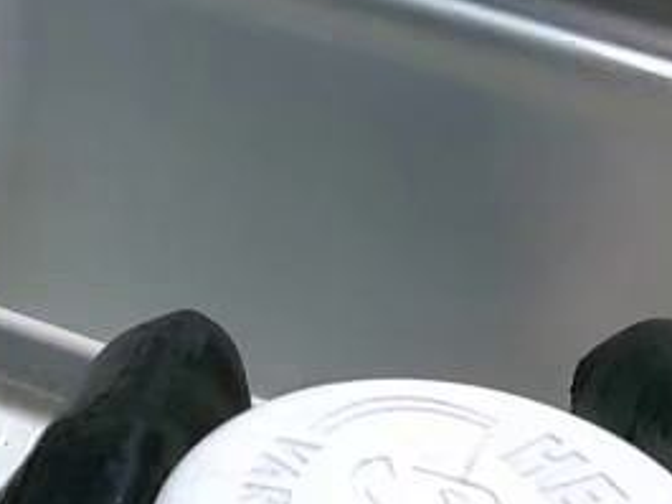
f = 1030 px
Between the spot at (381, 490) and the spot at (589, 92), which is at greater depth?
The spot at (589, 92).
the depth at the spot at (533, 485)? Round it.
Somewhere near 7 cm.
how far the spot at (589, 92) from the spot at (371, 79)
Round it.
~6 cm
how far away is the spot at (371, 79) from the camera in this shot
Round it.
Close to 27 cm.
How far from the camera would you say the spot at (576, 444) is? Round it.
7 cm from the camera.
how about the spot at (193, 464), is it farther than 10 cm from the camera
No.
